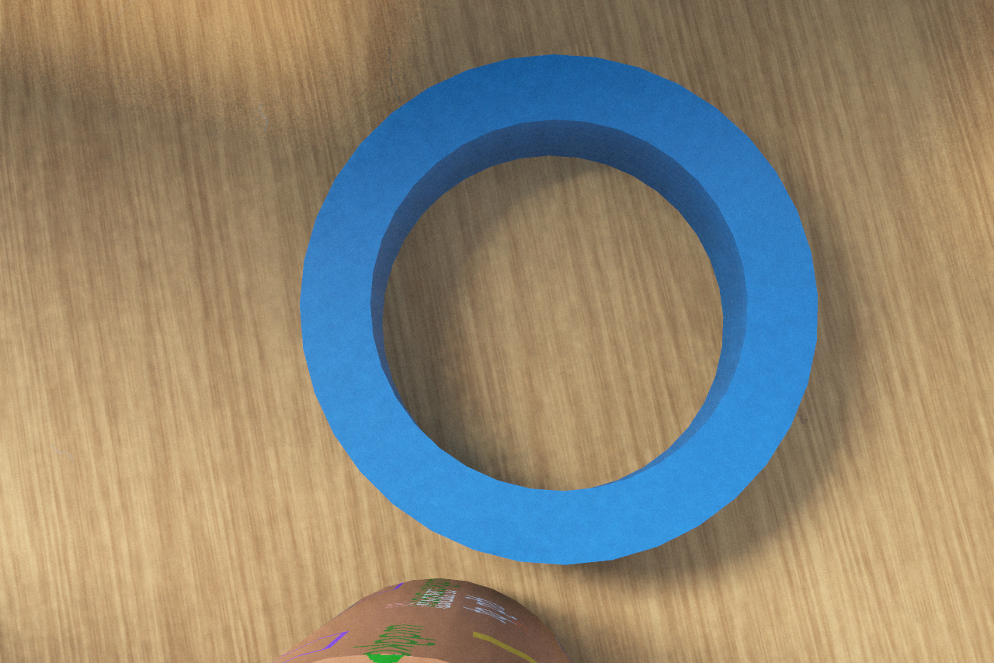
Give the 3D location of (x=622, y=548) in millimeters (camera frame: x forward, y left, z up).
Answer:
(215, -24, -42)

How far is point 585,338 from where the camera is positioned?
9.66 inches

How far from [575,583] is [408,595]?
0.056 meters

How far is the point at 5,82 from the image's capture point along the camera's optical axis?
254mm

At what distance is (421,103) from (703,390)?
3.43 inches

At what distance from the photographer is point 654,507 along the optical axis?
0.216m

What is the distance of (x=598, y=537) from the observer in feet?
0.705

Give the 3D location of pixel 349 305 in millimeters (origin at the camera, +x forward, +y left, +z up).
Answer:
(222, 30, 5)

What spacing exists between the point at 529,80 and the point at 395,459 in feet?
0.272

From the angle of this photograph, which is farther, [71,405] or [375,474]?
[71,405]

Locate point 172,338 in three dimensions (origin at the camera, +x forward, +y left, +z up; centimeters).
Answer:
(24.5, 7.2, -0.2)

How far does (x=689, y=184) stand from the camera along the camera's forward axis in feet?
0.758

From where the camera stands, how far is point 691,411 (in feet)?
0.797

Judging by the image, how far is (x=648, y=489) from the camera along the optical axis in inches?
8.52

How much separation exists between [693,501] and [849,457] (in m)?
0.046

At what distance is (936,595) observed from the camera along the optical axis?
0.777 feet

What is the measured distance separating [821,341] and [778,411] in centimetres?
3.4

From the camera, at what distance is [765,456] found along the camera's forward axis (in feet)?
0.713

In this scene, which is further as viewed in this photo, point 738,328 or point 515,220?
point 515,220

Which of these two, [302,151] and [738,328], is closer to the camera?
[738,328]
